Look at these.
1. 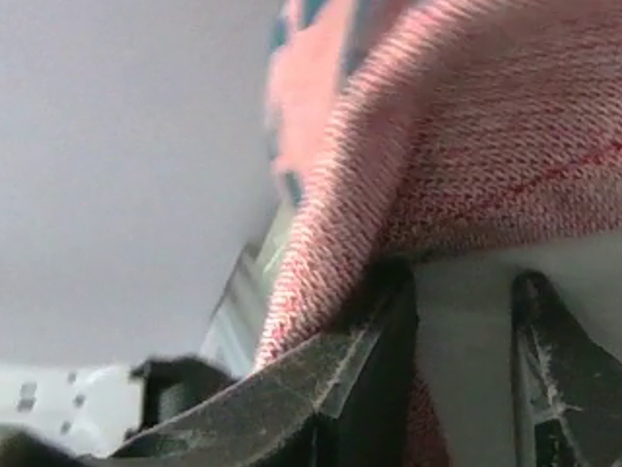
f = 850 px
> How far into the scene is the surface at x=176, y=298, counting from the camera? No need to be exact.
0.90 m.
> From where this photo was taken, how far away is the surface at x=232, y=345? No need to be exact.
0.87 m.
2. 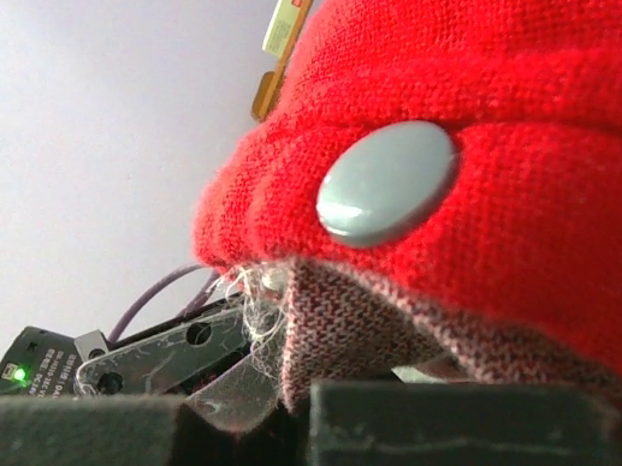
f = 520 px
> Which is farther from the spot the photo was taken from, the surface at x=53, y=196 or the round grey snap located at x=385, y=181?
The surface at x=53, y=196.
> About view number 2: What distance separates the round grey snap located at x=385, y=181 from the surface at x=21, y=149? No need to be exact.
0.87 m.
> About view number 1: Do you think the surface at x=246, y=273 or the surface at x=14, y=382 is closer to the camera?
The surface at x=14, y=382.
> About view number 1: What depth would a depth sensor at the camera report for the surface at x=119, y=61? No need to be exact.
0.80 m.
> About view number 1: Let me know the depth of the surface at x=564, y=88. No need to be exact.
0.12 m.
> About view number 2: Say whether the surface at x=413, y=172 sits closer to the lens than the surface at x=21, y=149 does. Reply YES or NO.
YES.
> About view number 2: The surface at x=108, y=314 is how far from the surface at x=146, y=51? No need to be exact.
0.42 m.
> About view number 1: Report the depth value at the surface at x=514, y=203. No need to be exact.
0.13 m.
